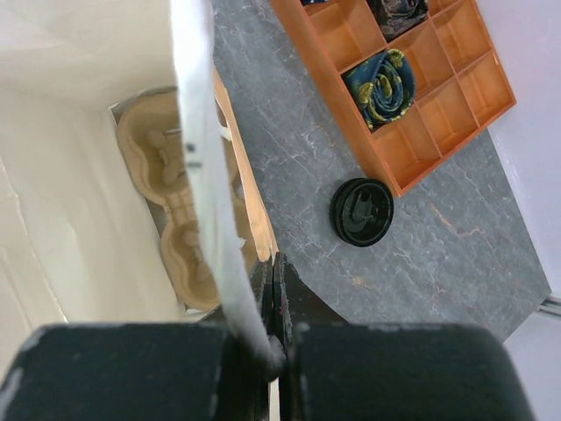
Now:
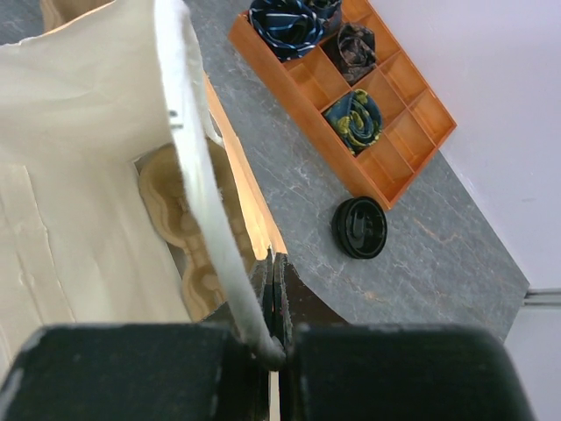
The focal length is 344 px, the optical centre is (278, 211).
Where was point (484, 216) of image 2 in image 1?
[520, 211]
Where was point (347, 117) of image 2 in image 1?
[371, 84]
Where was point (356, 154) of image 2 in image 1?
[374, 129]
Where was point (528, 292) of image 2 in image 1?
[547, 299]
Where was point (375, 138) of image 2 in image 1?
[401, 112]
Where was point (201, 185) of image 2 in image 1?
moved
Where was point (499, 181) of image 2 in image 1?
[549, 177]
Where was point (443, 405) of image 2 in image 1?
on the gripper
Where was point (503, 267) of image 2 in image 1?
[525, 271]
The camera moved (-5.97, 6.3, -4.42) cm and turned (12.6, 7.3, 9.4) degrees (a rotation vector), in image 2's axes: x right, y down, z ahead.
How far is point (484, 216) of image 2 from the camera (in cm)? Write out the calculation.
Same point in image 1: (520, 211)
Lens distortion: small
Corrected for the turn = (520, 211) rotated by (-12.6, -7.3, -9.4) degrees = (465, 251)
Parallax in y = 251 − 216 = 35 px
Pixels from centre = 251 − 211 = 40 px
Depth = (focal length × move down − pixels from centre × move ahead) ÷ parallax = (344 × 6.3 − 40 × (-4.42)) ÷ 35 = (2167.2 − (-176.8)) ÷ 35 = 2344 ÷ 35 = 67.0 cm
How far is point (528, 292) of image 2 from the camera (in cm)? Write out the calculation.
Same point in image 1: (547, 299)
Lens distortion: small
Corrected for the turn = (547, 299) rotated by (-12.6, -7.3, -9.4) degrees = (513, 331)
Parallax in y = 331 − 292 = 39 px
Pixels from centre = 331 − 211 = 120 px
Depth = (focal length × move down − pixels from centre × move ahead) ÷ parallax = (344 × 6.3 − 120 × (-4.42)) ÷ 39 = (2167.2 − (-530.4)) ÷ 39 = 2697.6 ÷ 39 = 69.2 cm
